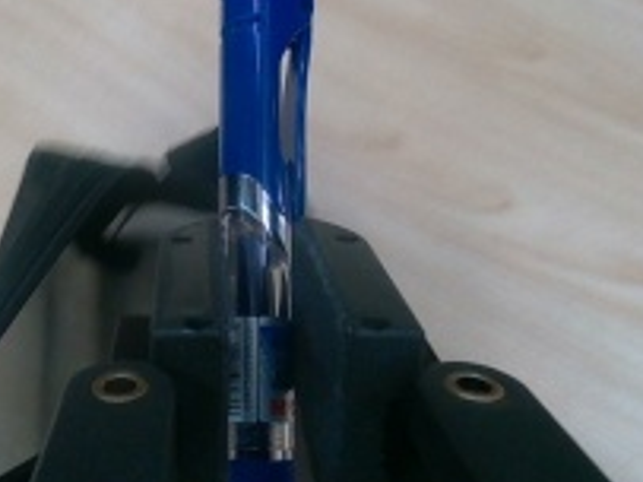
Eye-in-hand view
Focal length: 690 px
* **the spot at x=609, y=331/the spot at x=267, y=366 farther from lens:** The spot at x=609, y=331
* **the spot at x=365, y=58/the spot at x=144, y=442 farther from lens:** The spot at x=365, y=58
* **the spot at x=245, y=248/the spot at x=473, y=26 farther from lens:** The spot at x=473, y=26
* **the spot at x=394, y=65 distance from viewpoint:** 10.5 inches
